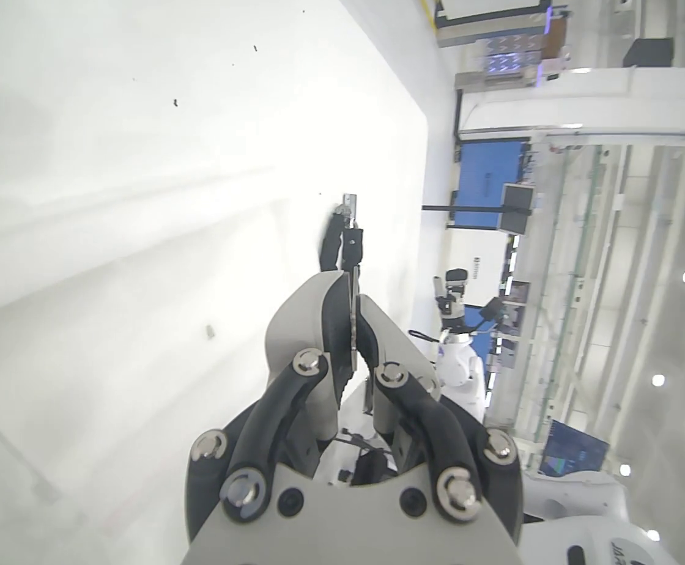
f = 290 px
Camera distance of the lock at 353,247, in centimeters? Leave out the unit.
43.7
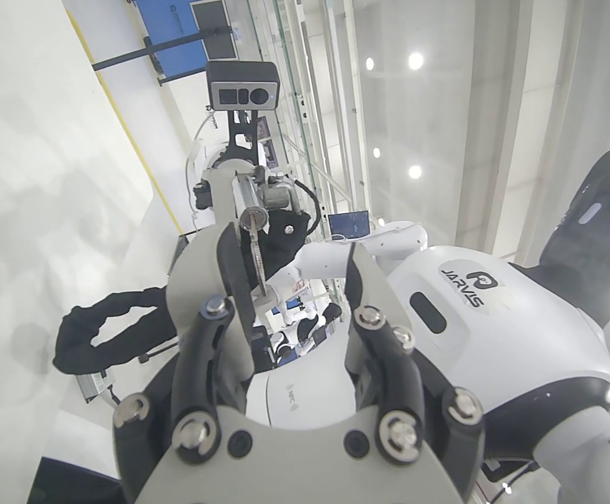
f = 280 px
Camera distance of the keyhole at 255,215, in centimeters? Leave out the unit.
16.7
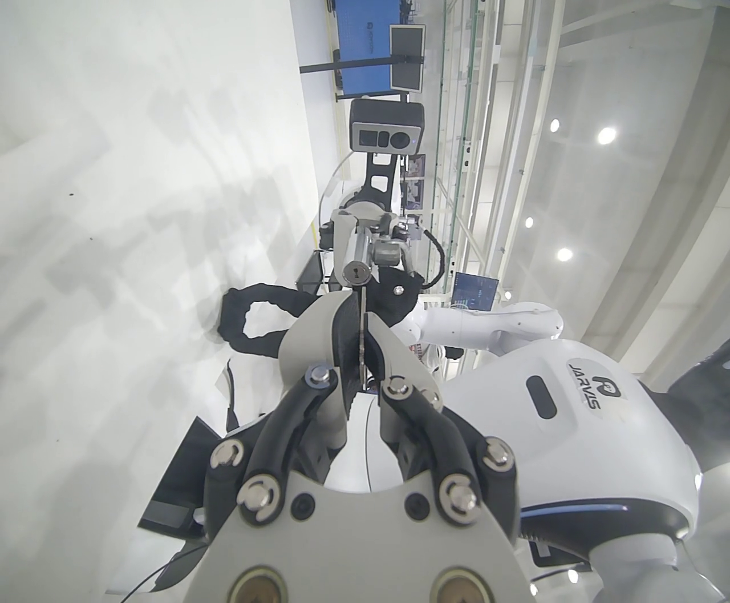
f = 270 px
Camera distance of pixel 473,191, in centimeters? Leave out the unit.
511.3
